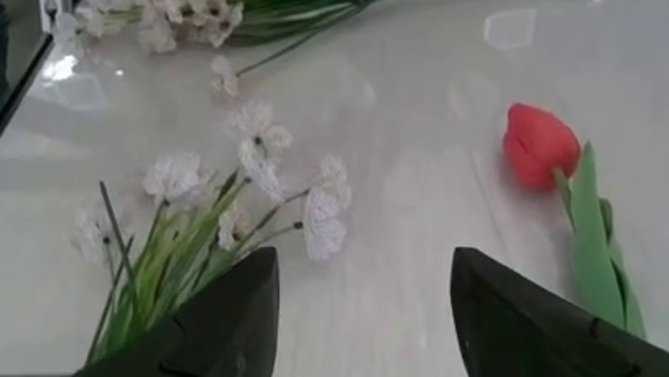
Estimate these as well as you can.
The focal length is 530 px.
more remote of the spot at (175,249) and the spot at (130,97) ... the spot at (130,97)
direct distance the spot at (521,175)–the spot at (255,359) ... 21 cm
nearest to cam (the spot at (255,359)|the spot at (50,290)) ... the spot at (255,359)
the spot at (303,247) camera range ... 26 cm
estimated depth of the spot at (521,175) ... 26 cm
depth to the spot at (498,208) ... 26 cm
